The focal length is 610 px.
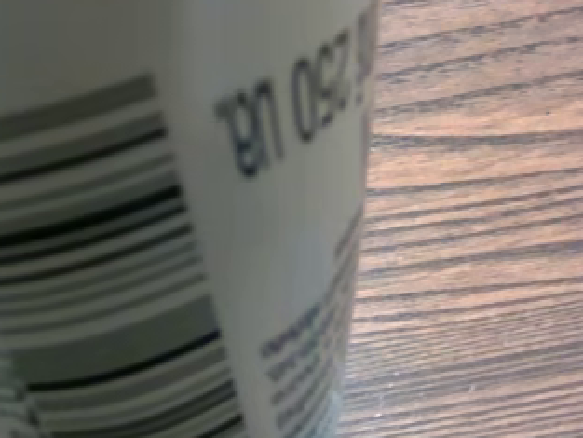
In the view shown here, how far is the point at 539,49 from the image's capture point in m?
0.137

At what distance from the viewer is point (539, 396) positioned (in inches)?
7.43

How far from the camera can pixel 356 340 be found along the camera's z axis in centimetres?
16.0

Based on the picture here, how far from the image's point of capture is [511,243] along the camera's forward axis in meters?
0.159

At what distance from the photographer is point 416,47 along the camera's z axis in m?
0.129

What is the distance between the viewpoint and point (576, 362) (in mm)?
186

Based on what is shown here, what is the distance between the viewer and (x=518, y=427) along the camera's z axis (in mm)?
193

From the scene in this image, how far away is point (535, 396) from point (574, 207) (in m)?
0.062

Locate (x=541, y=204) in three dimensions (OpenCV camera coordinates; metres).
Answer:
(0.060, -0.004, 0.156)

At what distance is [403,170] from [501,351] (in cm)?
6.7

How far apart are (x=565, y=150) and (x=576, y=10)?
0.032 metres

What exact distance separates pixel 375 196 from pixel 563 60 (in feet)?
0.162

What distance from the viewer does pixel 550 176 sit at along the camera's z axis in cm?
15.3

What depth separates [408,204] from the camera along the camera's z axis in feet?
0.477

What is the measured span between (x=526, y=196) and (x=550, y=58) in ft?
0.108

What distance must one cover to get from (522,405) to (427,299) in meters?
0.056

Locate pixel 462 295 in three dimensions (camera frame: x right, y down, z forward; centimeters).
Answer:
(4.3, 2.0, 16.3)

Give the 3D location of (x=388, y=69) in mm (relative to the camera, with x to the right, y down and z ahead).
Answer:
(19, -31, 129)
